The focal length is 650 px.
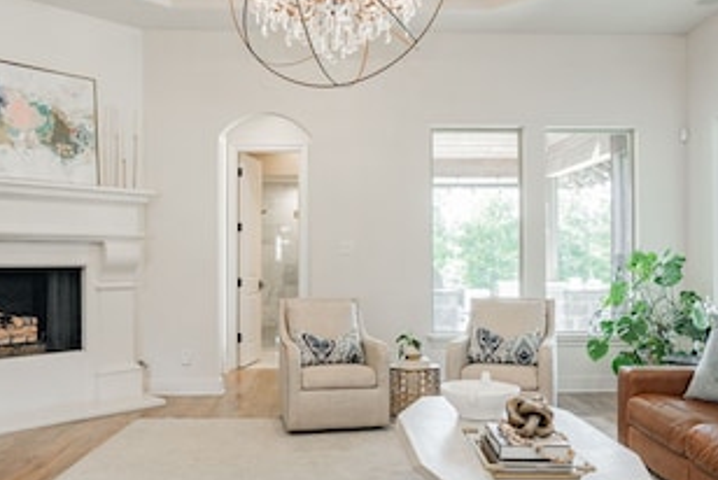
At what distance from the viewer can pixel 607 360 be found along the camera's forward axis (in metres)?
5.81

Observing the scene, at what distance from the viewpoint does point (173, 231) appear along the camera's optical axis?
18.5 feet

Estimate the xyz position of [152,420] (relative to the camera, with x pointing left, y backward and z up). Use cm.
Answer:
(151, -470, -132)

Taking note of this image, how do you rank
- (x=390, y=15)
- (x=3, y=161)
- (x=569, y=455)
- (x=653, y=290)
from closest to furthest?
(x=569, y=455), (x=390, y=15), (x=3, y=161), (x=653, y=290)

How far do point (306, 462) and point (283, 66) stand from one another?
3.41 m

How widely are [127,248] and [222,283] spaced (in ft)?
3.20

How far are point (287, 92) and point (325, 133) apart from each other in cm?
49

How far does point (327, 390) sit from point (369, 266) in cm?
164

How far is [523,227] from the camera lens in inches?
231

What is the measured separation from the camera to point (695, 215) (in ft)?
18.7

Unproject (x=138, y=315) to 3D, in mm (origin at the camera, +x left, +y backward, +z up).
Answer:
(1897, -5534, -654)

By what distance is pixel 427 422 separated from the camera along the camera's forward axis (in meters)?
3.07

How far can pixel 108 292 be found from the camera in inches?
207

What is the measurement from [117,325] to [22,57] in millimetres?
2204

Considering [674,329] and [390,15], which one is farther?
[674,329]

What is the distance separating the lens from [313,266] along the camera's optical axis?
580 centimetres

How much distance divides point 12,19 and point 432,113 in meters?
3.43

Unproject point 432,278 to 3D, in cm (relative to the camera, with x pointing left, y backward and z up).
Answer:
(-65, -583, -35)

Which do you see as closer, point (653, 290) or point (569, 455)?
point (569, 455)

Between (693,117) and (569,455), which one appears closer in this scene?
(569,455)

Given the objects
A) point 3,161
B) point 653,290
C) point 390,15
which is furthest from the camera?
point 653,290

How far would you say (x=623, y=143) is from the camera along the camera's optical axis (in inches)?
237

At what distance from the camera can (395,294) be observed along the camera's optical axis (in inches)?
228
